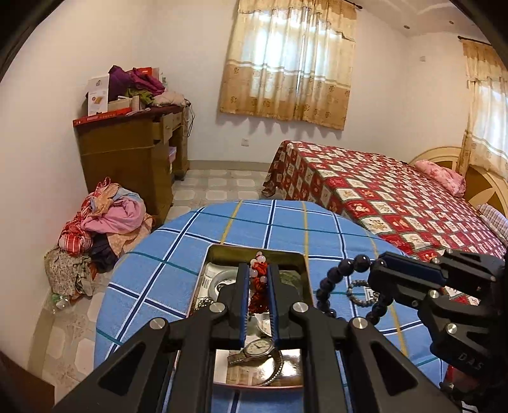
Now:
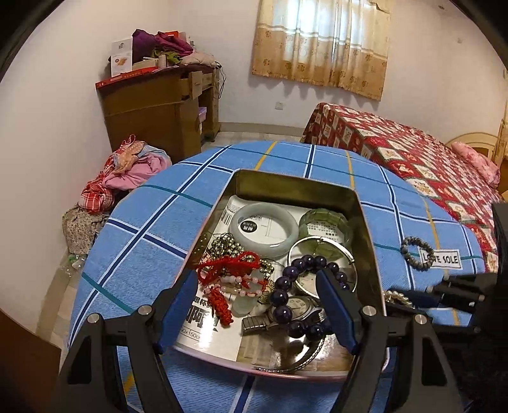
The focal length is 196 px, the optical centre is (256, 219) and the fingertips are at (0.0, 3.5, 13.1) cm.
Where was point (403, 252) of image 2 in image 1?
[348, 294]
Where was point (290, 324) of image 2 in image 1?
[259, 357]
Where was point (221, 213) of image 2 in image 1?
[201, 279]
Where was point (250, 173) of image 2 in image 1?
[220, 246]
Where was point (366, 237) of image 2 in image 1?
[310, 293]
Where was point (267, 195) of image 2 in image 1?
[234, 259]
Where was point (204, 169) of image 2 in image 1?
[183, 237]
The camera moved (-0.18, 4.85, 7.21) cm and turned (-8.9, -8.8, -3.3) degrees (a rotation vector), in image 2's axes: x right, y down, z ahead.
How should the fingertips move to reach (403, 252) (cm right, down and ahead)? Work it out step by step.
Match in image 1: (348, 294)
Lens distortion: too large to triangulate
Depth ≈ 19.7 cm
Right of the camera ≈ 19.0 cm
Down from the camera ≈ 4.3 cm
From the fingertips = (right, down, depth) - fingertips = (19.0, 4.3, 19.7) - (0.0, 3.5, 13.1) = (19.0, 0.8, 6.6) cm
Would the fingertips close on that exact spot? no
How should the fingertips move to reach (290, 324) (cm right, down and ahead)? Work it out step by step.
Match in image 1: (259, 357)
Lens distortion: too large to triangulate
Depth ≈ 11.5 cm
Right of the camera ≈ 2.2 cm
Down from the camera ≈ 7.0 cm
From the fingertips = (right, down, depth) - fingertips = (2.2, 7.0, 11.5) - (0.0, 3.5, 13.1) = (2.2, 3.5, -1.6) cm
Would the fingertips close on that exact spot? no
